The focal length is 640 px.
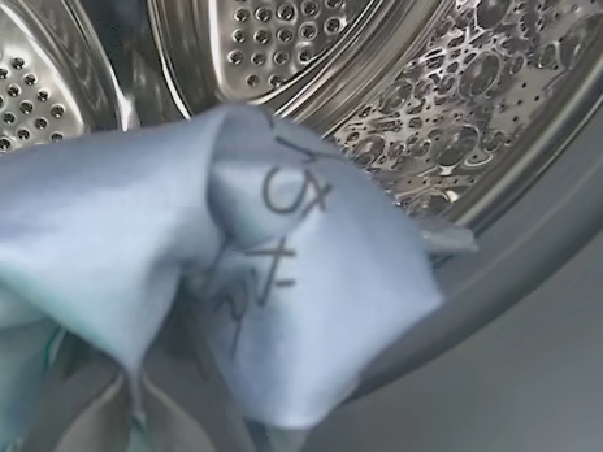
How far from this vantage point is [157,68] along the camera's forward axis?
398mm

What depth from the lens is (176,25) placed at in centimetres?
39.3

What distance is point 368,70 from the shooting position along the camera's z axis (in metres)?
0.429

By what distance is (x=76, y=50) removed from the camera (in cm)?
39.2

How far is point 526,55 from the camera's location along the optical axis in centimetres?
33.3

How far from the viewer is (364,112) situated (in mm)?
414

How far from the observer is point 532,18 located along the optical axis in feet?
1.101

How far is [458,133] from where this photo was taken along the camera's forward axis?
0.348 meters

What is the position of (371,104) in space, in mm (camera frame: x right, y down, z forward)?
(40, -74, 413)

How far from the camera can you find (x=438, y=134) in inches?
14.16
